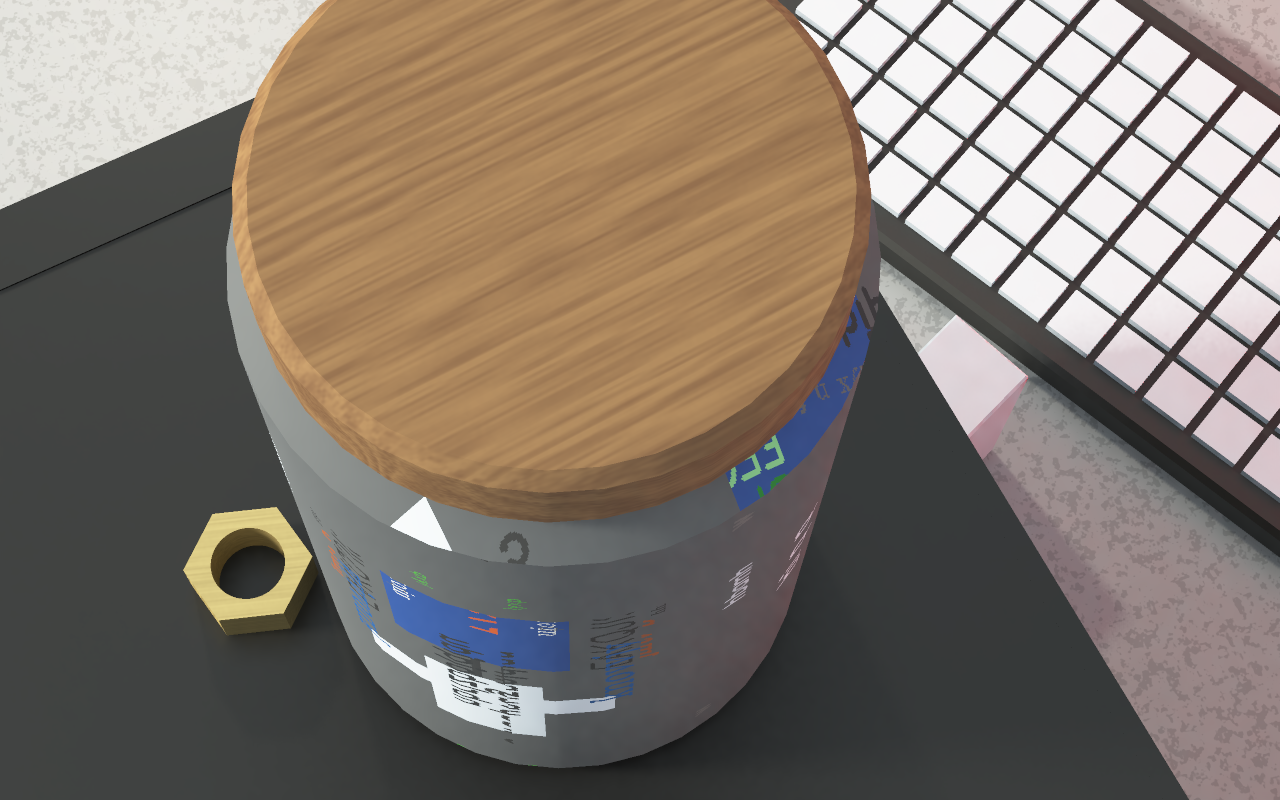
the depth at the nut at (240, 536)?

39.6 centimeters

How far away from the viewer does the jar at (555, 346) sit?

26.1 centimeters

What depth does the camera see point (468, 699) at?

34.7 centimeters

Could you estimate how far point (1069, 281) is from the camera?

73.2 centimeters

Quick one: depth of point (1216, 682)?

70.0 centimeters

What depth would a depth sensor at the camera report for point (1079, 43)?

76.0 centimeters

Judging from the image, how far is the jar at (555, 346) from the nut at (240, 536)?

15.1 centimeters

